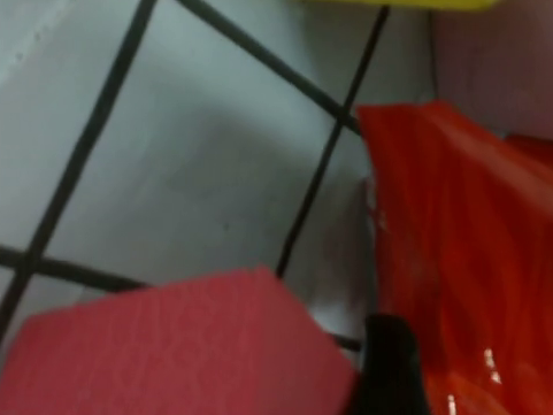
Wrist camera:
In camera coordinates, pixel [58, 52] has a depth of 9.6 centimeters.
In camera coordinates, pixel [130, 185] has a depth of 11.0 centimeters.
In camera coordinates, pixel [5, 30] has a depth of 9.0 centimeters.
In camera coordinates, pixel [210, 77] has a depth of 11.7 centimeters.
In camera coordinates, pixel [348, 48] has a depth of 14.1 centimeters.
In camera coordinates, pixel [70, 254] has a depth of 10.4 centimeters.
